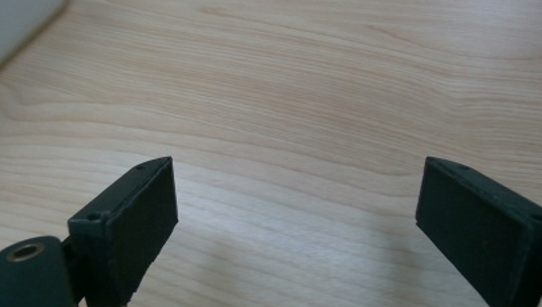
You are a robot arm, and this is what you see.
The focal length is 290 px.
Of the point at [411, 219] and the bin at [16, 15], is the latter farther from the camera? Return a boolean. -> true
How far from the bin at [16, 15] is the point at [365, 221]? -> About 29.4cm, straight-line.
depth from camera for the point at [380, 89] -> Maybe 15.2cm.
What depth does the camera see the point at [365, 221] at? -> About 11.9cm.
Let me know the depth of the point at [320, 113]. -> I'd say 14.9cm.
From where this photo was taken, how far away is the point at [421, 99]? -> Somewhere near 14.6cm.
